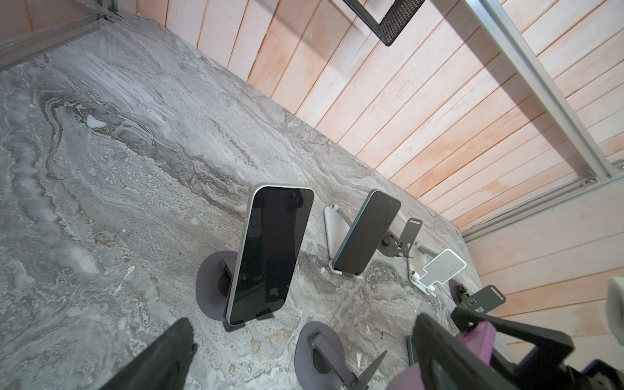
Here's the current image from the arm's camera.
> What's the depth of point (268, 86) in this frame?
It's about 0.553 m away.
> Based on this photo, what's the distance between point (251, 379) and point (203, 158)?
Straight line: 0.297 m.
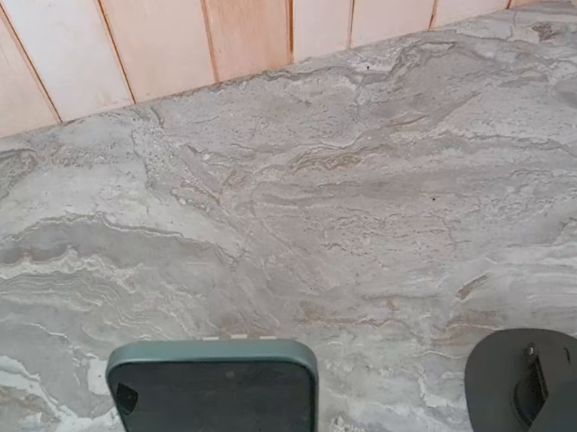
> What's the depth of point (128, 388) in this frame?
It's about 0.163 m away.
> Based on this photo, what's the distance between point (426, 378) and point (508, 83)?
Straight line: 0.236 m.
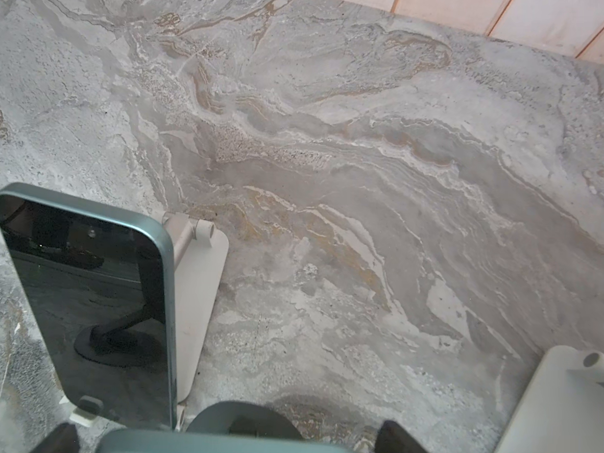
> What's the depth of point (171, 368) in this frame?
It's about 0.143 m away.
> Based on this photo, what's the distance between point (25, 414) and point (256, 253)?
Straight line: 0.185 m.
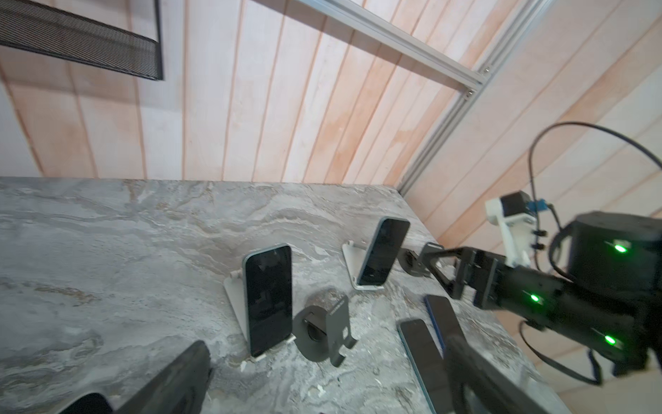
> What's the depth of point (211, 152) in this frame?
It's about 0.502 m away.
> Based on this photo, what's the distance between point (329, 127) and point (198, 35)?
Straight line: 0.308 m.
